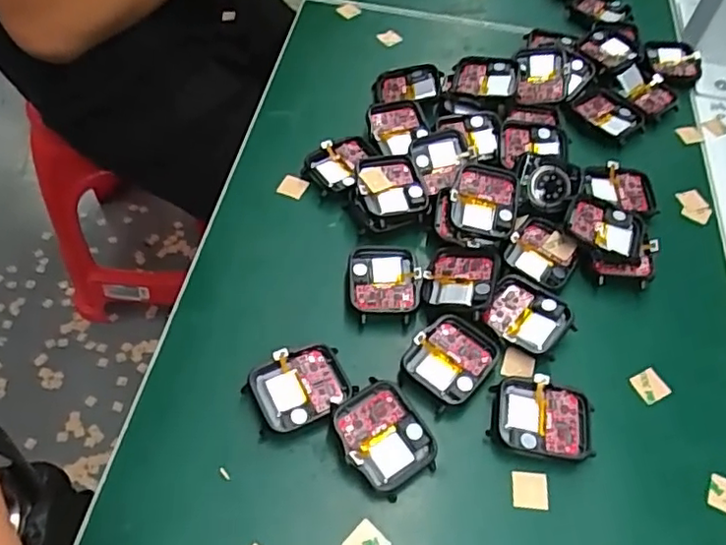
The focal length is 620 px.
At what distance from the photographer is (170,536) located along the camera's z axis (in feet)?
0.85

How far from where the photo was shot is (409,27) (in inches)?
19.02

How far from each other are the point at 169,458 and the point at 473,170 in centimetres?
22.2

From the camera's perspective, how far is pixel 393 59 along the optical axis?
462 mm

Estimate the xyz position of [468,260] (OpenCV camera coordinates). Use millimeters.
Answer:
(58, -7, 338)

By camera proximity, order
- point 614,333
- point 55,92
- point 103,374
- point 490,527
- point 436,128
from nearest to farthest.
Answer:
point 490,527, point 614,333, point 436,128, point 55,92, point 103,374

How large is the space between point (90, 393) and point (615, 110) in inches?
36.81

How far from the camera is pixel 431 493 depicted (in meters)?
0.27

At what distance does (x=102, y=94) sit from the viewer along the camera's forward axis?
67.9 centimetres

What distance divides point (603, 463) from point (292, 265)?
186mm

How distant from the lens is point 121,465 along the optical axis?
0.907 ft

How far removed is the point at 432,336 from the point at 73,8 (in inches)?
16.13

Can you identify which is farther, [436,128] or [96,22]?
[96,22]

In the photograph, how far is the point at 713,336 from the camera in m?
0.33

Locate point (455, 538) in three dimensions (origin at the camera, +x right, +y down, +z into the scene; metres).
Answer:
(0.040, 0.113, 0.263)

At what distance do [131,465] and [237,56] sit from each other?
1.780ft

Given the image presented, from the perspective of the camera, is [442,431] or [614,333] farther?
[614,333]

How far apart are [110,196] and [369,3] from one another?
924mm

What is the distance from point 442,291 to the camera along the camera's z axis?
329 millimetres

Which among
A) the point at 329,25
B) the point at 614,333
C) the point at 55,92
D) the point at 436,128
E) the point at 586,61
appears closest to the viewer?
the point at 614,333

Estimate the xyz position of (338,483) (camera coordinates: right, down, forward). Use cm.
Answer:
(-1.1, 9.4, 27.4)

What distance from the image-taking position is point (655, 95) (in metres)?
0.43

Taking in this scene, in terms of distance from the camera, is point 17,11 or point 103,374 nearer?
point 17,11
